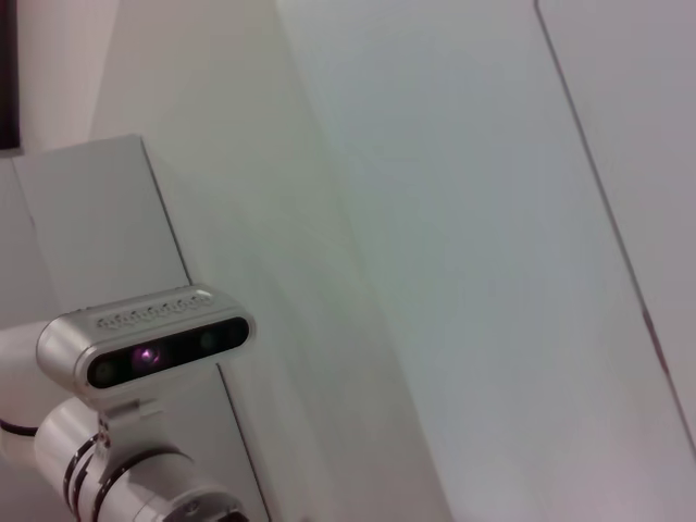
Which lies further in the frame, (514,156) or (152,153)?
(152,153)

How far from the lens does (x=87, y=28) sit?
6.983ft

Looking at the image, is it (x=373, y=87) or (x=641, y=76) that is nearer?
(x=641, y=76)

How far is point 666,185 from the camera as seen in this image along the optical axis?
1.402 feet

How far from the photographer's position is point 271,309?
4.815 feet

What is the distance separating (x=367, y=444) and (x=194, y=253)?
84.2cm

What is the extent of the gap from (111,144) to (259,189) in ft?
2.615

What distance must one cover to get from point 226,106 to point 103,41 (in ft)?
2.843

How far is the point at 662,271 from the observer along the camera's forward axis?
44.7 centimetres

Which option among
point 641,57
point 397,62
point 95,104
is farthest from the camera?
point 95,104

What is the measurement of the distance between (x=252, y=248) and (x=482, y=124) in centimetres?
97.1

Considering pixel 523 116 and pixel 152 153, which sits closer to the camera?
pixel 523 116

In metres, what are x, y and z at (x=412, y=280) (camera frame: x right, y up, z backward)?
(0.065, -0.020, -0.748)

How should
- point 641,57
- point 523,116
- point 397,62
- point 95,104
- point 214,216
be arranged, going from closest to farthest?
point 641,57 → point 523,116 → point 397,62 → point 214,216 → point 95,104

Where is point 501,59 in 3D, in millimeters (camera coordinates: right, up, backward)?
(115, 160, -520)

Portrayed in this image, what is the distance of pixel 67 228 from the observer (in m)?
1.855

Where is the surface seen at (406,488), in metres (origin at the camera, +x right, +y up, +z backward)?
(0.089, -0.395, -1.154)

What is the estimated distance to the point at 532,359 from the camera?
0.605 meters

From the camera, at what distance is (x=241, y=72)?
1298 mm

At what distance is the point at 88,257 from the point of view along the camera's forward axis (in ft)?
6.116

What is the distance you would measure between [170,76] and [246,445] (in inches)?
41.13

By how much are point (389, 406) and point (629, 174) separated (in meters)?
0.752

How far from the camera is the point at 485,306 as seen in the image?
64.6 centimetres
